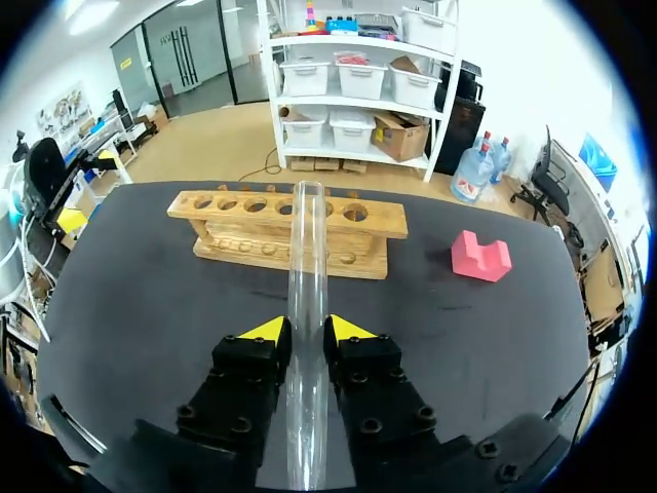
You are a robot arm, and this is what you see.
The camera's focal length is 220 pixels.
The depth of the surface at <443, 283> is 23 centimetres.
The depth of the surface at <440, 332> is 19 centimetres.
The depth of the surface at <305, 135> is 140 centimetres.
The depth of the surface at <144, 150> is 229 centimetres.
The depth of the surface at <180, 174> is 176 centimetres.
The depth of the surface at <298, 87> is 110 centimetres.
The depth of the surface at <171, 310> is 21 centimetres.
